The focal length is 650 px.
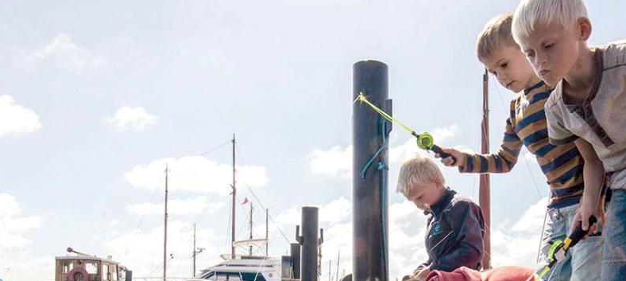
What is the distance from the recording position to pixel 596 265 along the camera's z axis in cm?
248

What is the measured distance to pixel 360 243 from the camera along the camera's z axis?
13.3 ft

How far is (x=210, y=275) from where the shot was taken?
112ft

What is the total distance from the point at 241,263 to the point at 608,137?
33358 mm

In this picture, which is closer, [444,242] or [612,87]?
[612,87]

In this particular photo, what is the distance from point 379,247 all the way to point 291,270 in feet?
36.0

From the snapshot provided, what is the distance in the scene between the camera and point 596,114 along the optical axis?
211cm

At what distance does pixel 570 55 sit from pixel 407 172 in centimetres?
181

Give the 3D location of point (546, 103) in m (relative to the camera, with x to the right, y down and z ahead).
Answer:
(0.89, -0.15, 2.39)

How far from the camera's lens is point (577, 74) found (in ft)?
6.94

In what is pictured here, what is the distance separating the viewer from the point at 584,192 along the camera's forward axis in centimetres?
232

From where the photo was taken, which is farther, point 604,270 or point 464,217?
point 464,217

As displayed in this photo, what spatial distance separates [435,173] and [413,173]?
5.1 inches

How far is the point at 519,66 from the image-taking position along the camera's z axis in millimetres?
2830

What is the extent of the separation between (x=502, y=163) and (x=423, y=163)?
650 mm

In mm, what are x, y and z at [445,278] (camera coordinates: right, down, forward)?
(601, 625, 2878)

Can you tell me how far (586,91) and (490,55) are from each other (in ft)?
2.48

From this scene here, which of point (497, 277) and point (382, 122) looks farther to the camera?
point (382, 122)

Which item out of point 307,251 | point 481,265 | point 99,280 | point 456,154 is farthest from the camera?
point 99,280

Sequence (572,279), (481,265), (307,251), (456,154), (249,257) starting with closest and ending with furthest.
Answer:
(572,279), (456,154), (481,265), (307,251), (249,257)

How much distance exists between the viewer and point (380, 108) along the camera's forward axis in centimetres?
416

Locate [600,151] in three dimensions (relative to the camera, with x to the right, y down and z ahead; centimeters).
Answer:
(101, 4, 218)

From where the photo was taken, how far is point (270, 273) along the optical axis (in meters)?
34.8
